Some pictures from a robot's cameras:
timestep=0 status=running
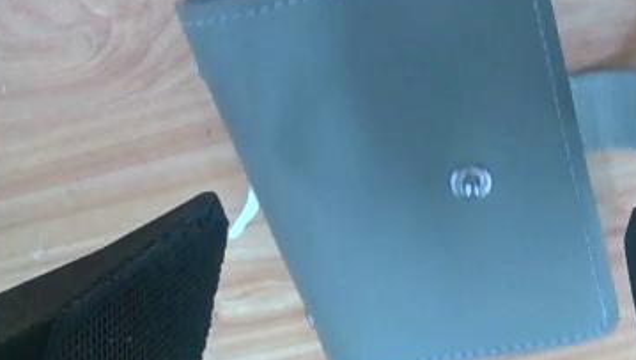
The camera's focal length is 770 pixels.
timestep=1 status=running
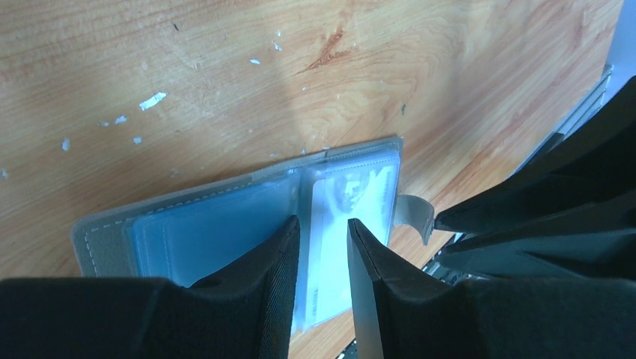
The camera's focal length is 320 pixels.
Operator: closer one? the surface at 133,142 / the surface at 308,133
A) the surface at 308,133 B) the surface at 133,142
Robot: B) the surface at 133,142
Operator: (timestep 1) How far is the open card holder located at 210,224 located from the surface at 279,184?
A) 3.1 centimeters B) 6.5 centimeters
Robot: A) 3.1 centimeters
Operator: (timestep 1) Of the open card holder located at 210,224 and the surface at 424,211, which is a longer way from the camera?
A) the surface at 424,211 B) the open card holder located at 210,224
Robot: A) the surface at 424,211
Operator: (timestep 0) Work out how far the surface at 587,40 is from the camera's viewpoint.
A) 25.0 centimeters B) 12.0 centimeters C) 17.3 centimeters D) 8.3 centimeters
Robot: C) 17.3 centimeters
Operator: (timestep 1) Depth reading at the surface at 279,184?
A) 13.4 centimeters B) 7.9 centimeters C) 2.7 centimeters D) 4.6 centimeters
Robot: A) 13.4 centimeters
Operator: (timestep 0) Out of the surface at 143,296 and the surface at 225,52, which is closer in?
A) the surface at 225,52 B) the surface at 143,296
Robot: B) the surface at 143,296
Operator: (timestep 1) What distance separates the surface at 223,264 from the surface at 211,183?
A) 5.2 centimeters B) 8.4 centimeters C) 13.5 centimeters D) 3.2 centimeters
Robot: D) 3.2 centimeters
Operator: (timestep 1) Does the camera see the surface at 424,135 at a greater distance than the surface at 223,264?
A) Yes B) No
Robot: A) Yes
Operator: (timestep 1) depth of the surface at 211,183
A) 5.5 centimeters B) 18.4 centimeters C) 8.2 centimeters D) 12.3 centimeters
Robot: D) 12.3 centimeters
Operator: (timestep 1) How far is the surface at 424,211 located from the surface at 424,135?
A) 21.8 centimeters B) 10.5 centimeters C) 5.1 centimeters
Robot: C) 5.1 centimeters
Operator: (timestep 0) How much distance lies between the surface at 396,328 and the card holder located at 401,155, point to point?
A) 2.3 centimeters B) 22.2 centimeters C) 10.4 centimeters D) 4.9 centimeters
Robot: D) 4.9 centimeters
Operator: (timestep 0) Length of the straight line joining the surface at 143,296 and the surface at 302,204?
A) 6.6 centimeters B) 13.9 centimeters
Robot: A) 6.6 centimeters
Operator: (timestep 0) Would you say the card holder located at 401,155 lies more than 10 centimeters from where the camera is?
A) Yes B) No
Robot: A) Yes
